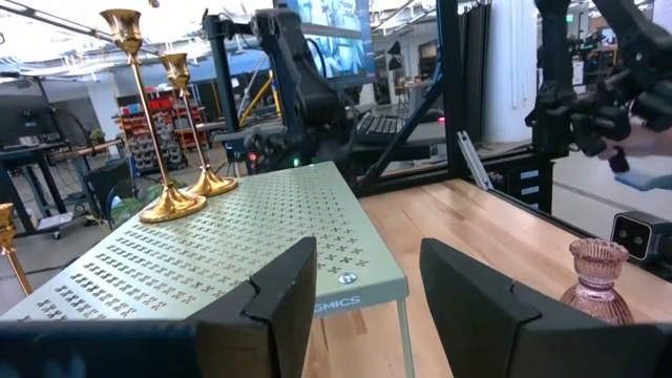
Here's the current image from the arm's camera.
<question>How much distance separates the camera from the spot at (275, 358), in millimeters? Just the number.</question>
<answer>63</answer>
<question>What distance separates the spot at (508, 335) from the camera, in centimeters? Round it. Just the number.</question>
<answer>6</answer>
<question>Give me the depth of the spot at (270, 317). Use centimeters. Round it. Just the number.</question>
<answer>6</answer>
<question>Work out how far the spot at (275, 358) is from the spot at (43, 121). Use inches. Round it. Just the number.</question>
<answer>161</answer>
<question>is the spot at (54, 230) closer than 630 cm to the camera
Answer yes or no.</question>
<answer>yes</answer>
